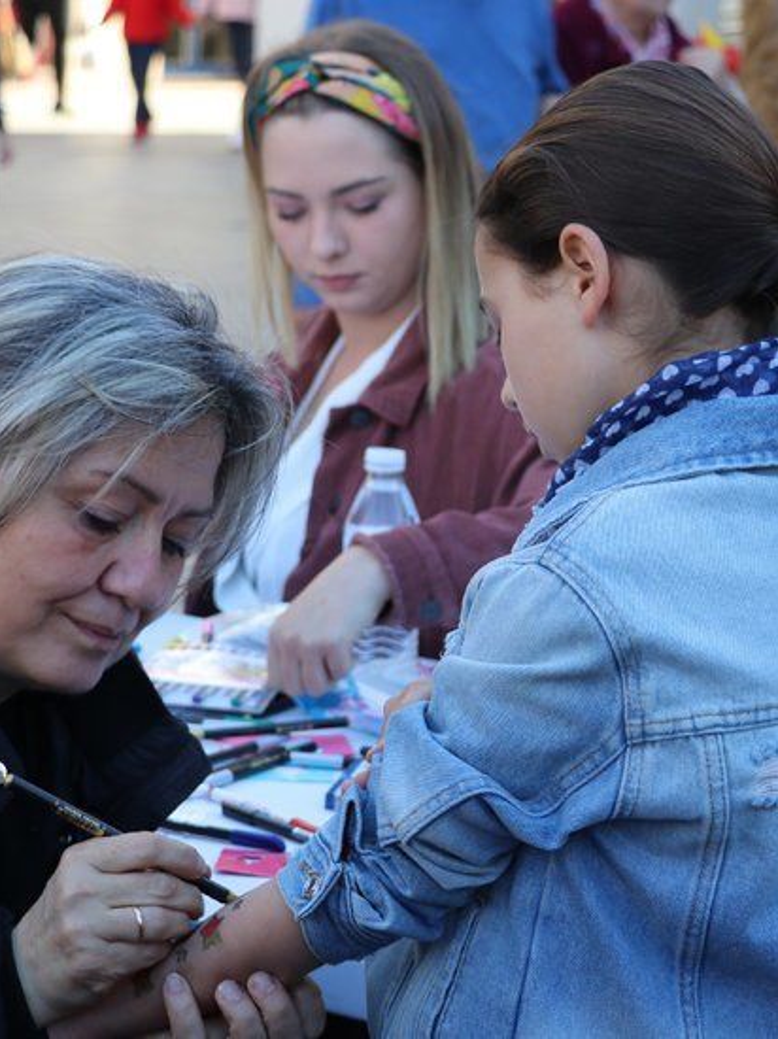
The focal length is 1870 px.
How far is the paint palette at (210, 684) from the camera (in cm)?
259.8
